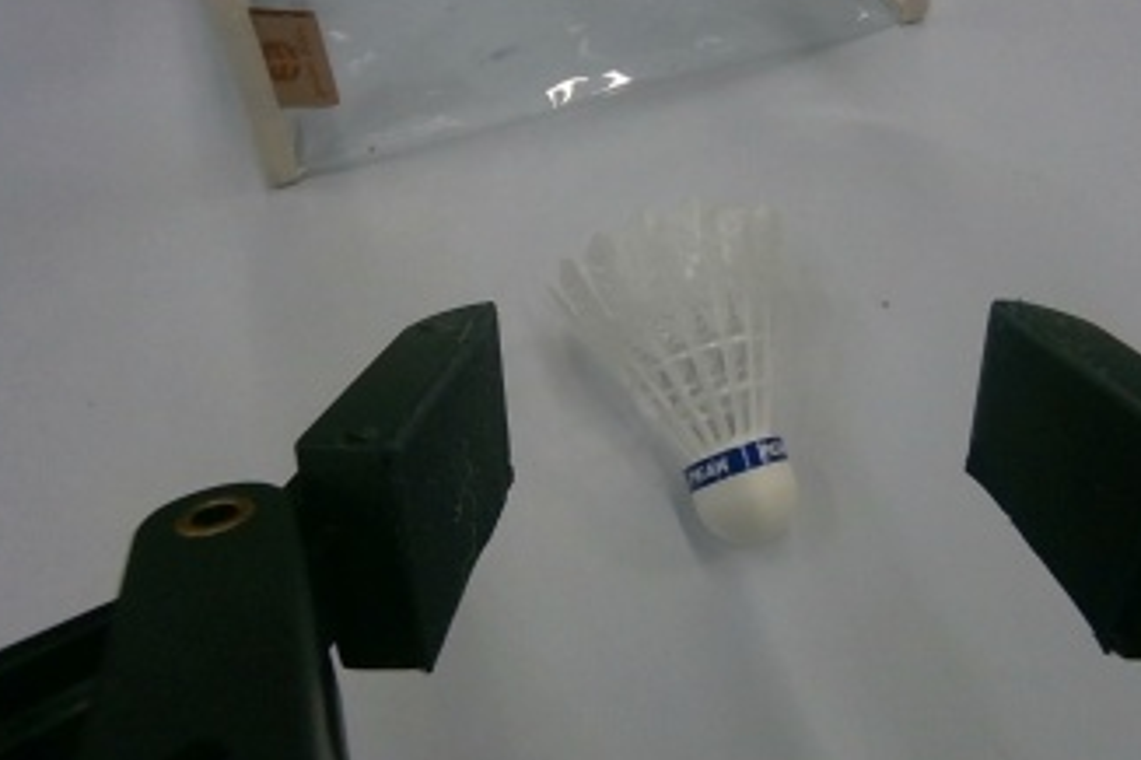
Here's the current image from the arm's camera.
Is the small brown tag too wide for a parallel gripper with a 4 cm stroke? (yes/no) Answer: No.
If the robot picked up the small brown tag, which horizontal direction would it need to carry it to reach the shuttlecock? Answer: Right.
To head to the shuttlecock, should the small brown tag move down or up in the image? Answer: Down.
